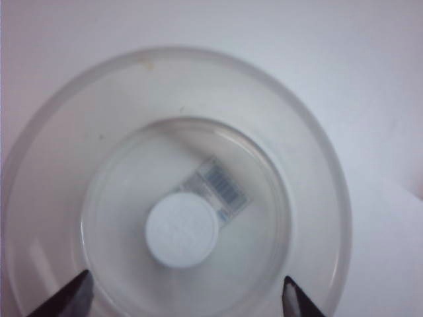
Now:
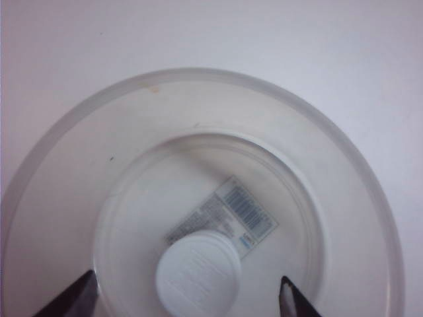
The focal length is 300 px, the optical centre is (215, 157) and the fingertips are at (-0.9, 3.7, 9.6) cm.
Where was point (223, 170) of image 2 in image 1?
[205, 150]
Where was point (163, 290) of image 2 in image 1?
[151, 238]
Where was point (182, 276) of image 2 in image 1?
[168, 227]
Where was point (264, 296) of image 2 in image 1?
[238, 259]
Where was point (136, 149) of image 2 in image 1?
[126, 128]
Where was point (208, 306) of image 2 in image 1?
[190, 253]
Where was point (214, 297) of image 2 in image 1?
[196, 246]
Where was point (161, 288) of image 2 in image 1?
[149, 237]
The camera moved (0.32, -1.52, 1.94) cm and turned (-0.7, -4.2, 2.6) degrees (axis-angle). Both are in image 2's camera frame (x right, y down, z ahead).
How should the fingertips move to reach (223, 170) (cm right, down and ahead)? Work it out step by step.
Match in image 1: (205, 150)
Lens distortion: small
Without the rotation = (205, 150) rotated by (0.7, 4.2, -2.6) degrees = (227, 146)
Disparity in y = 146 - 170 = -24 px
Pixels from centre = 146 - 157 = -11 px
Depth = (focal length * move down - pixels from centre * move ahead) / disparity = (300 * (-1.52) - (-11) * 1.94) / (-24) = (-456 - (-21.34)) / (-24) = -434.66 / (-24) = 18.1 cm
Right of the camera = (x - centre x) * depth / focal length = (223 - 215) * 18.1 / 300 = 0.5 cm
Down from the camera = (y - centre y) * depth / focal length = (170 - 157) * 18.1 / 300 = 0.8 cm
Offset = (right, down, depth) - fingertips = (0.5, 0.8, 18.1) - (-0.9, 3.7, 9.6) = (1.4, -2.9, 8.5) cm
Between the fingers? no
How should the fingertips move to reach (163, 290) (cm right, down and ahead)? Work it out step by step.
Match in image 1: (151, 238)
Lens distortion: small
Without the rotation = (151, 238) rotated by (0.7, 4.2, -2.6) degrees = (177, 235)
Disparity in y = 235 - 290 = -55 px
Pixels from centre = 235 - 157 = 78 px
Depth = (focal length * move down - pixels from centre * move ahead) / disparity = (300 * (-1.52) - 78 * 1.94) / (-55) = (-456 - 151.32) / (-55) = -607.32 / (-55) = 11.0 cm
Right of the camera = (x - centre x) * depth / focal length = (163 - 215) * 11.0 / 300 = -1.9 cm
Down from the camera = (y - centre y) * depth / focal length = (290 - 157) * 11.0 / 300 = 4.9 cm
Offset = (right, down, depth) - fingertips = (-1.9, 4.9, 11.0) - (-0.9, 3.7, 9.6) = (-1.0, 1.2, 1.4) cm
Between the fingers? maybe
